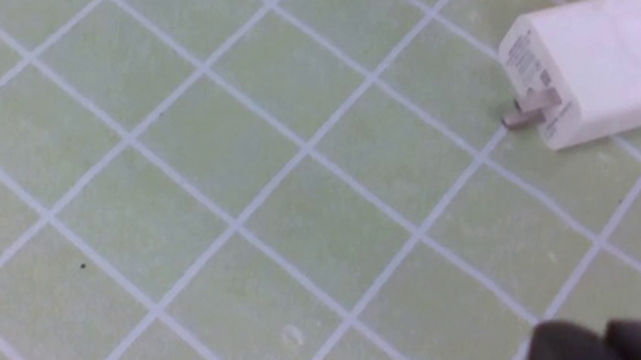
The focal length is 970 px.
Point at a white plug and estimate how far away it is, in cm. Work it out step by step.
Position in the image: (600, 66)
Endpoints: (579, 1), (615, 133)
Size in the image = √((615 − 579)² + (133 − 1)²) = 137 px
Physical size ≈ 4.9 cm
Distance from the camera = focal length × physical size / size in the image = 970 × 4.9 / 137 = 34.7 cm
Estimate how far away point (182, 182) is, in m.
0.341
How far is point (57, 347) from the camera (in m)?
0.308
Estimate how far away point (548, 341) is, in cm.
10.7
